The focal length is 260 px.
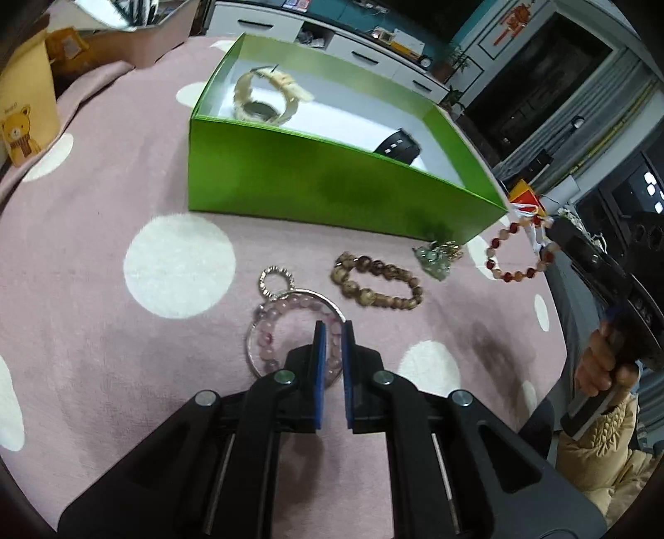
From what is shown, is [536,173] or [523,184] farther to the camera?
[536,173]

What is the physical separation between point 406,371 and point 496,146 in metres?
3.029

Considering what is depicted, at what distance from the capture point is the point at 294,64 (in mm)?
227

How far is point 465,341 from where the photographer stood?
0.671 feet

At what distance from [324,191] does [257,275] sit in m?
0.067

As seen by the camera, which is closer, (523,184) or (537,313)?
(537,313)

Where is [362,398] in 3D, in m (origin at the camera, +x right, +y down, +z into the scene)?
(0.009, 0.043, 0.072)

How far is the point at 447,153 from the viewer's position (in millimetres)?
281

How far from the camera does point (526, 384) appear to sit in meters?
0.224

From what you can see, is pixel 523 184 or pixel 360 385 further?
pixel 523 184

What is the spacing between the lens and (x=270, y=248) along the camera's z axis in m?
0.164

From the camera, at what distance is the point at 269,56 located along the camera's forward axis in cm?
21.0

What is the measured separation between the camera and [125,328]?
0.330 ft

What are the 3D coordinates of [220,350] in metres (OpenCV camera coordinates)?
(-0.059, 0.047, 0.121)

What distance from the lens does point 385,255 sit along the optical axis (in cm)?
20.6

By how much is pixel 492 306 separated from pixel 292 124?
0.301 meters

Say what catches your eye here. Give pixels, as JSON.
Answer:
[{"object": "pink bead bracelet", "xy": [270, 336]}]

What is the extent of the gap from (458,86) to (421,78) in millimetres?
722
